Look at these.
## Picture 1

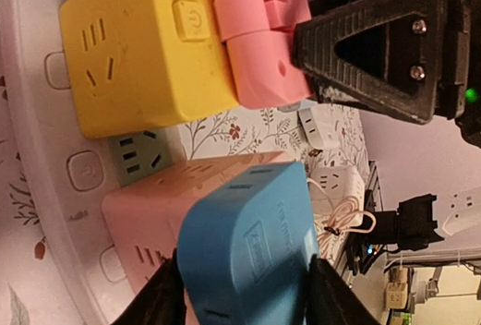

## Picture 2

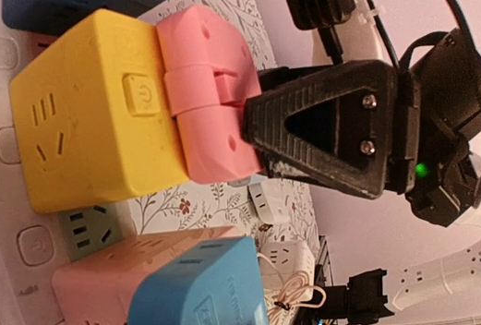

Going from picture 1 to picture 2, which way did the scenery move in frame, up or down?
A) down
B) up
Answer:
A)
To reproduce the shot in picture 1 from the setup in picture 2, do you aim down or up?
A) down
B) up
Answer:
A)
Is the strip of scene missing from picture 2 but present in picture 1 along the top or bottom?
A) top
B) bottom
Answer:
B)
